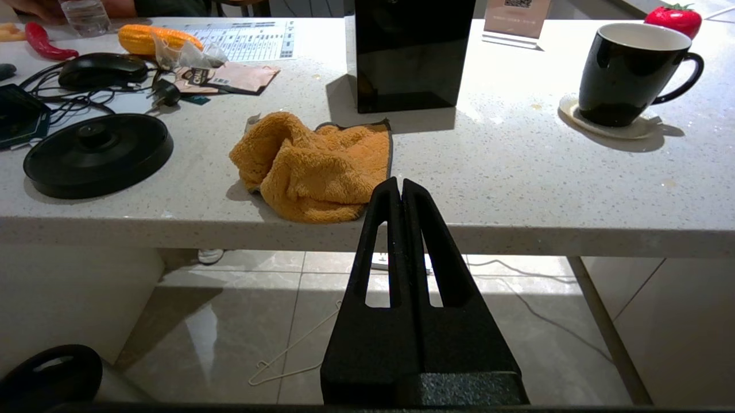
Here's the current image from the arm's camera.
Prompt: Say the depth of the point at [526, 263].
A: 120.8 cm
B: 84.7 cm
Response: A

Prompt: Say the depth of the point at [123, 187].
A: 72.2 cm
B: 32.9 cm
C: 15.0 cm
Response: B

Prompt: Say the depth of the point at [189, 384].
A: 194.8 cm
B: 100.5 cm
C: 51.8 cm
Response: B

Prompt: Say the depth of the point at [192, 317].
A: 28.4 cm
B: 113.2 cm
C: 45.0 cm
D: 71.4 cm
Response: B

Prompt: Say the depth of the point at [574, 389].
A: 46.4 cm
B: 93.8 cm
C: 189.7 cm
Response: B

Prompt: Say the depth of the point at [453, 81].
A: 45.6 cm
B: 20.9 cm
C: 4.4 cm
D: 9.6 cm
Response: A

Prompt: How far off is the point at [616, 348] from whoever took this picture?
A: 29.4 cm
B: 100.5 cm
C: 185.8 cm
D: 54.3 cm
Response: B

Prompt: How far do you reckon the point at [192, 317] is from the point at [453, 81]?
A: 105.1 cm
B: 156.9 cm
Response: A

